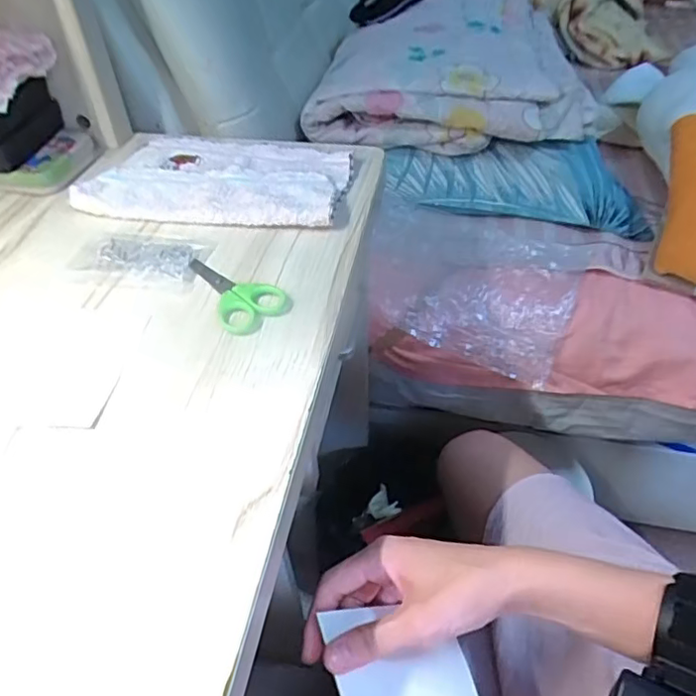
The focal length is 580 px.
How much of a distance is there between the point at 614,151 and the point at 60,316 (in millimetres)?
954

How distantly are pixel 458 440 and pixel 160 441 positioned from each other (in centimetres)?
42.3

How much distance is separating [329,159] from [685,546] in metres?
1.004

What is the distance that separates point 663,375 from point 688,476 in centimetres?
35.0

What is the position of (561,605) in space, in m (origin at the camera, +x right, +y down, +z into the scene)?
(0.123, 0.148, 0.333)

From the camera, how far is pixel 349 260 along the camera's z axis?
0.447 meters

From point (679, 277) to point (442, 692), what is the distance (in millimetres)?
587

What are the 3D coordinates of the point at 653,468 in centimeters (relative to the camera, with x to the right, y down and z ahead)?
(50.3, 19.8, 95.4)

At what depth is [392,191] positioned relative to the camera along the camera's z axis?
0.853 meters

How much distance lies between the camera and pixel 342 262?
447mm

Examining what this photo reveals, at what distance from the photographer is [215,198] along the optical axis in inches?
19.20

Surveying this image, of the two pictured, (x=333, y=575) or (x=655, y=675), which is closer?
(x=655, y=675)

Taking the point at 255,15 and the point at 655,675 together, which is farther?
the point at 255,15

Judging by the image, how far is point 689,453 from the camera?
906mm

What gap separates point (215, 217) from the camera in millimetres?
482

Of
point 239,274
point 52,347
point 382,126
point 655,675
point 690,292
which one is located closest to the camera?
point 655,675

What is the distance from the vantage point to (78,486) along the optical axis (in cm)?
32.8

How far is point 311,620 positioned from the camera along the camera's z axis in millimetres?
369

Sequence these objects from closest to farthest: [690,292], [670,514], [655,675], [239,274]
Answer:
[655,675] < [239,274] < [690,292] < [670,514]

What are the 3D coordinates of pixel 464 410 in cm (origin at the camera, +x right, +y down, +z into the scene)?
(16.2, 8.7, 80.7)

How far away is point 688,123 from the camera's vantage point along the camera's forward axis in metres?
0.767

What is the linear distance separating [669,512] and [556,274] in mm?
569

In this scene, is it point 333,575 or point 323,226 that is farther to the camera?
point 323,226
